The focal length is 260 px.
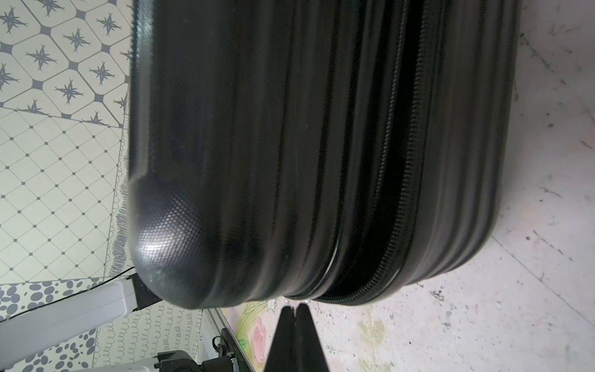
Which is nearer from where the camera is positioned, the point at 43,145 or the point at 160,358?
the point at 160,358

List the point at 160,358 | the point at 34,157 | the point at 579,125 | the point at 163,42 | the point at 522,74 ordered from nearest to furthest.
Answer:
the point at 163,42
the point at 579,125
the point at 522,74
the point at 160,358
the point at 34,157

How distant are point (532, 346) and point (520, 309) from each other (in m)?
0.019

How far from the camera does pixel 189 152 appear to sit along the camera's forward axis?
81 mm

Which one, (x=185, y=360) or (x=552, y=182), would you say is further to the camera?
(x=185, y=360)

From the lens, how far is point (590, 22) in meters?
0.148

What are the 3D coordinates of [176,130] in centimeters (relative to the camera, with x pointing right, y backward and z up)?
(-3.8, -8.0, 1.6)

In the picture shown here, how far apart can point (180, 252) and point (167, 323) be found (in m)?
0.814

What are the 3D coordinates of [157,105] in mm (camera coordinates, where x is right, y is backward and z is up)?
(-44, -78, 24)

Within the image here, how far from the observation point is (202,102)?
0.258 feet

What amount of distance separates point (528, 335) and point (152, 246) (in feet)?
0.710

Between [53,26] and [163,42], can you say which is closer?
[163,42]

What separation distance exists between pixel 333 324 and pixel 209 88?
300mm

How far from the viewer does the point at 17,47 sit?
534 mm

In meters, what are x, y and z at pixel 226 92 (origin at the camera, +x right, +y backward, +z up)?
(-0.023, -0.080, 0.028)

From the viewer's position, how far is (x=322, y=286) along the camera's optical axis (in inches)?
5.07

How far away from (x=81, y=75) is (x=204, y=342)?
28.00 inches

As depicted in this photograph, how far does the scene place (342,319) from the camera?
0.299m

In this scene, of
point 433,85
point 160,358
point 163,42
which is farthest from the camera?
point 160,358

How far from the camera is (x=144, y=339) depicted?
71.5cm

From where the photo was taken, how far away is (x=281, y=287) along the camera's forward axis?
0.116 m

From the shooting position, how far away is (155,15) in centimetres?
7.4

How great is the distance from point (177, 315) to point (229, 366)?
336mm
